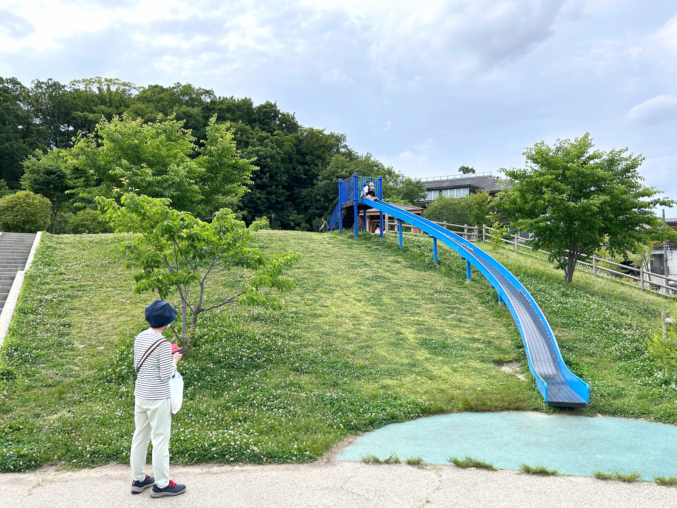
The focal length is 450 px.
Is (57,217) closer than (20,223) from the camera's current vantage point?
No

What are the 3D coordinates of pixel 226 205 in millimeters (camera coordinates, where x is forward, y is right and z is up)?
(29794, -7365, 3210)

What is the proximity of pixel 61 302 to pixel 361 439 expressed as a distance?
947 cm

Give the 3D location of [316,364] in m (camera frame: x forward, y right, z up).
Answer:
(9.30, -0.45, -2.26)

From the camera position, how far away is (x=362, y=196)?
23266mm

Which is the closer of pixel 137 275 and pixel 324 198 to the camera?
pixel 137 275

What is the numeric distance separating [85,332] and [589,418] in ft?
34.2

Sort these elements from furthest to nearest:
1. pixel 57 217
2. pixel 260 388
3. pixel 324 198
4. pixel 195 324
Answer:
pixel 324 198 → pixel 57 217 → pixel 195 324 → pixel 260 388

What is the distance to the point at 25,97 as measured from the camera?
158 feet

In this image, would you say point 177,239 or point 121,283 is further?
point 121,283

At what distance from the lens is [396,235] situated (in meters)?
23.8

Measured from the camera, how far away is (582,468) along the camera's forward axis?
17.9ft

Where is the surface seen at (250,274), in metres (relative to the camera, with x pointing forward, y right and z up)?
(13.67, -2.66, -0.61)

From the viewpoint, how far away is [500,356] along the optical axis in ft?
35.2

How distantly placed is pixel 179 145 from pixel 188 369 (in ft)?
46.3

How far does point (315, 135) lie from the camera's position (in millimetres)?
54748

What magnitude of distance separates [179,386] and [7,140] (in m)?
50.2

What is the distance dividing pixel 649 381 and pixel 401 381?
500 cm

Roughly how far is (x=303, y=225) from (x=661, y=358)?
39.6m

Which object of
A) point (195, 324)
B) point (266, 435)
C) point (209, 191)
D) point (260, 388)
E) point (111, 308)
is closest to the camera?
point (266, 435)

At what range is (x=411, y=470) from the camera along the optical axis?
5.39 meters

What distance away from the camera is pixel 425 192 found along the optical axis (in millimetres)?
56473

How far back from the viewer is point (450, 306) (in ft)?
46.9
